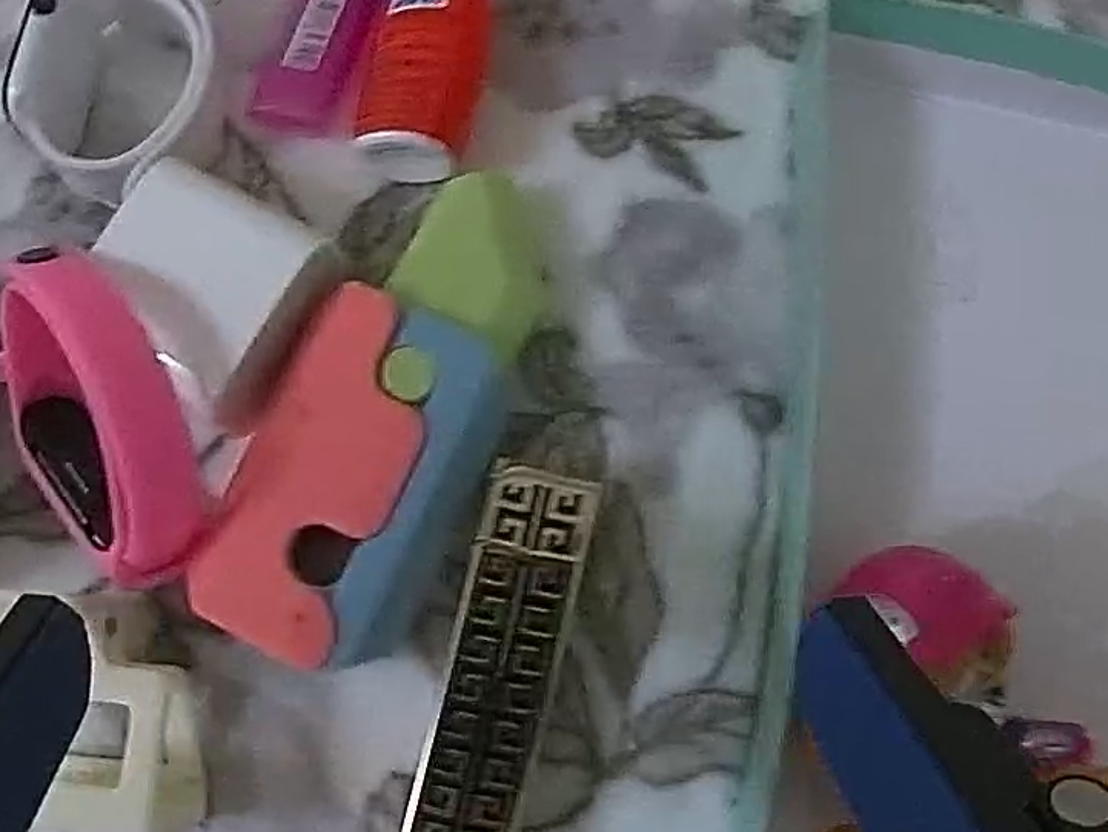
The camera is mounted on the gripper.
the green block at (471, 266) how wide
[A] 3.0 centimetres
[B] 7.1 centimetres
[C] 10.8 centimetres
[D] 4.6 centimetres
A
